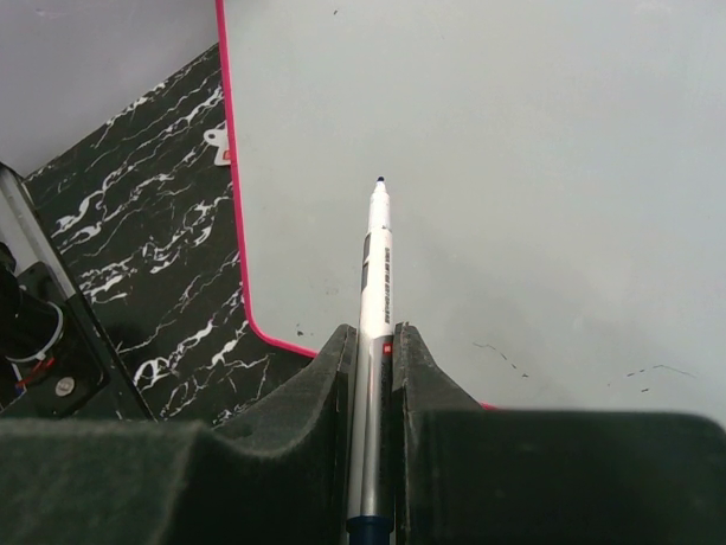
pixel (559, 487)/pixel (681, 53) farther from lens ... pixel (681, 53)
pixel (618, 162)/pixel (349, 78) farther from lens ... pixel (349, 78)
pixel (52, 230)/pixel (449, 116) farther from lens ... pixel (52, 230)
distance camera to pixel (545, 136) ... 26.8 cm
